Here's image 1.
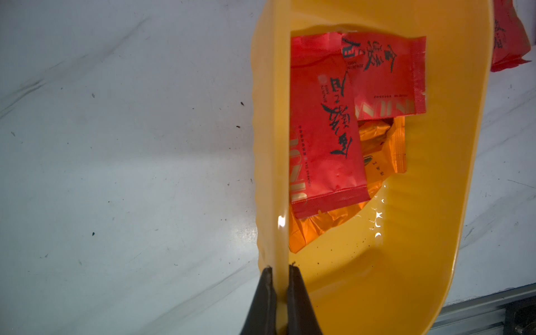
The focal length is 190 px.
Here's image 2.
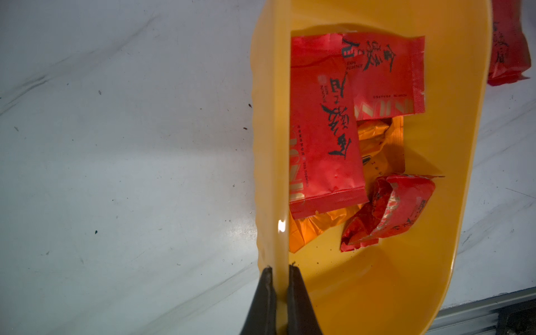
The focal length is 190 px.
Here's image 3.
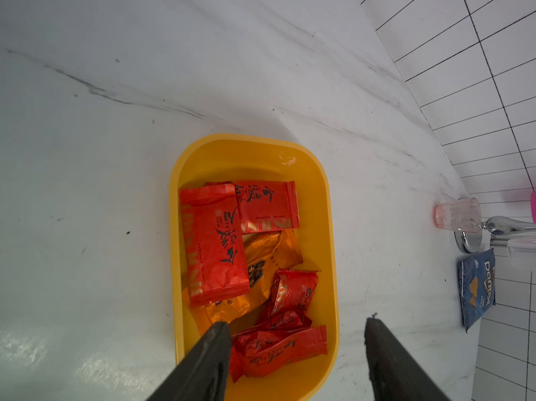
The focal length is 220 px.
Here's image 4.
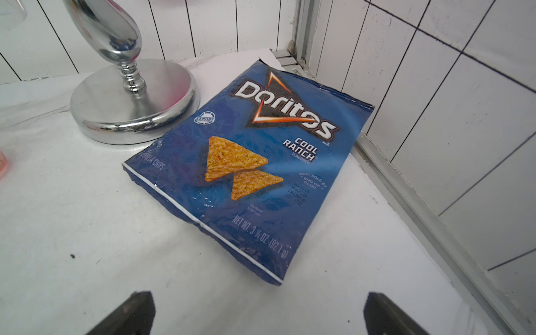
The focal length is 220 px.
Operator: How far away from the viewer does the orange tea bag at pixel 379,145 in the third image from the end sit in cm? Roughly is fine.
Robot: By my estimate, the orange tea bag at pixel 379,145 in the third image from the end is 19 centimeters from the camera.
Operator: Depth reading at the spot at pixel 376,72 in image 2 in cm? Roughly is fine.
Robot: The distance from the camera to the spot at pixel 376,72 in image 2 is 16 centimeters.
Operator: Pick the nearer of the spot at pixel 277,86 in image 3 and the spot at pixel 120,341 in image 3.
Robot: Of the spot at pixel 120,341 in image 3 and the spot at pixel 277,86 in image 3, the one nearer the lens is the spot at pixel 120,341 in image 3.
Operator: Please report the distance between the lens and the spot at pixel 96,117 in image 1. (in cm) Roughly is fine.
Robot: Looking through the camera, the spot at pixel 96,117 in image 1 is about 16 centimeters away.
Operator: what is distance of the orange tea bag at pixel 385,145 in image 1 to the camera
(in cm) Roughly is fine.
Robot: The orange tea bag at pixel 385,145 in image 1 sits 18 centimeters from the camera.
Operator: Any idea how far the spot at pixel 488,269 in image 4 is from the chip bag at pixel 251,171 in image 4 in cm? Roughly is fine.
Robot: A string stretched from the spot at pixel 488,269 in image 4 to the chip bag at pixel 251,171 in image 4 would measure 24 centimeters.
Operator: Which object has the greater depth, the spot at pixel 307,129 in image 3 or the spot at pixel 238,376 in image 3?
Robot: For the spot at pixel 307,129 in image 3 versus the spot at pixel 238,376 in image 3, the deeper object is the spot at pixel 307,129 in image 3.
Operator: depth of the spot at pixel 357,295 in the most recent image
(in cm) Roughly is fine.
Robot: The z-distance from the camera to the spot at pixel 357,295 in the most recent image is 16 centimeters.
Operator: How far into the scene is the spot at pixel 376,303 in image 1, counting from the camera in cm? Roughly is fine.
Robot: In camera coordinates, the spot at pixel 376,303 in image 1 has a depth of 20 centimeters.
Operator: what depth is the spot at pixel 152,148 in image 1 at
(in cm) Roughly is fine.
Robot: The camera's distance to the spot at pixel 152,148 in image 1 comes out to 18 centimeters.
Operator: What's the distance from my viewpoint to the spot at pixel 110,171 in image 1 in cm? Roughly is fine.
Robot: The spot at pixel 110,171 in image 1 appears at a camera distance of 17 centimeters.
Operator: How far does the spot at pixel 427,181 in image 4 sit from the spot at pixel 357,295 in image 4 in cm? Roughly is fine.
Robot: distance from the spot at pixel 357,295 in image 4 to the spot at pixel 427,181 in image 4 is roughly 17 centimeters
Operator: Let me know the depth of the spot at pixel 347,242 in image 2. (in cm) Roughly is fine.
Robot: By my estimate, the spot at pixel 347,242 in image 2 is 21 centimeters from the camera.
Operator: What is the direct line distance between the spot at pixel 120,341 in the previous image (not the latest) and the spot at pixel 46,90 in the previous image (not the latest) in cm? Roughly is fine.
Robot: The distance of the spot at pixel 120,341 in the previous image (not the latest) from the spot at pixel 46,90 in the previous image (not the latest) is about 20 centimeters.
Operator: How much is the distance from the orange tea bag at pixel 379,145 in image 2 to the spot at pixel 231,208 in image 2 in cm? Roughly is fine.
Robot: A string stretched from the orange tea bag at pixel 379,145 in image 2 to the spot at pixel 231,208 in image 2 would measure 16 centimeters.
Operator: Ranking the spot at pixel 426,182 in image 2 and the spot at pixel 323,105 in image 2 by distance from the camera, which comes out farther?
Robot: Of the spot at pixel 426,182 in image 2 and the spot at pixel 323,105 in image 2, the one with the larger depth is the spot at pixel 426,182 in image 2.
